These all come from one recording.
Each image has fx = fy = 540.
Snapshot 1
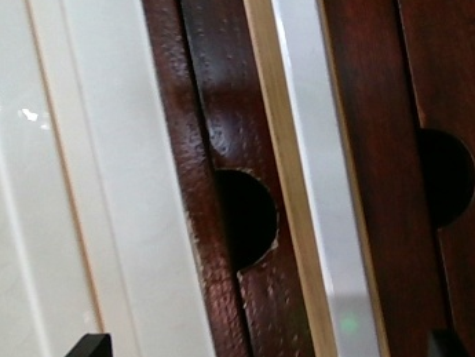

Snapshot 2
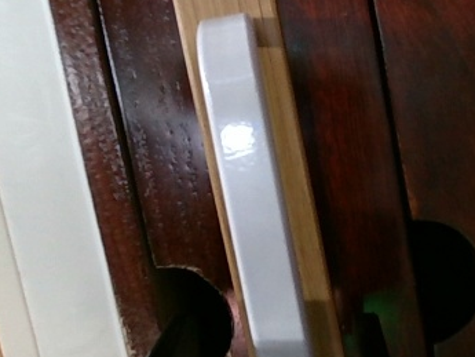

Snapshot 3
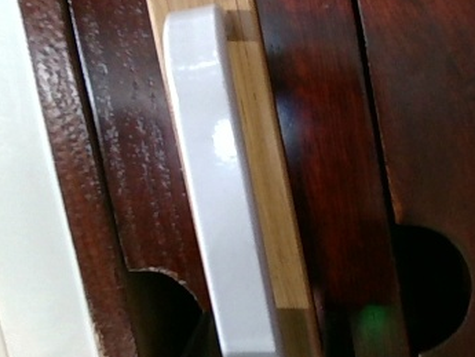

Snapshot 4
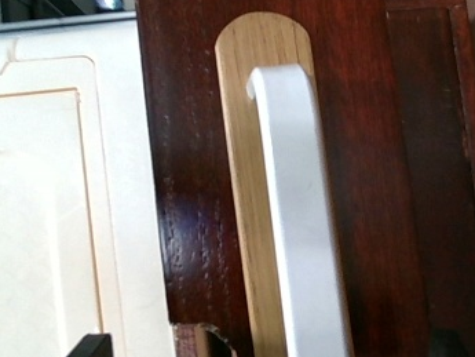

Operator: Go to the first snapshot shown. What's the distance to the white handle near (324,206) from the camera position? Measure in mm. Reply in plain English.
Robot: About 177 mm.
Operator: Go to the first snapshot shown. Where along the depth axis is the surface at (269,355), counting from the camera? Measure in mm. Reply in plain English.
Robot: It's roughly 221 mm from the lens.
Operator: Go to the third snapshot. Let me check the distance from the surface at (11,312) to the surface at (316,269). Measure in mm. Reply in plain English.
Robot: My estimate is 95 mm.
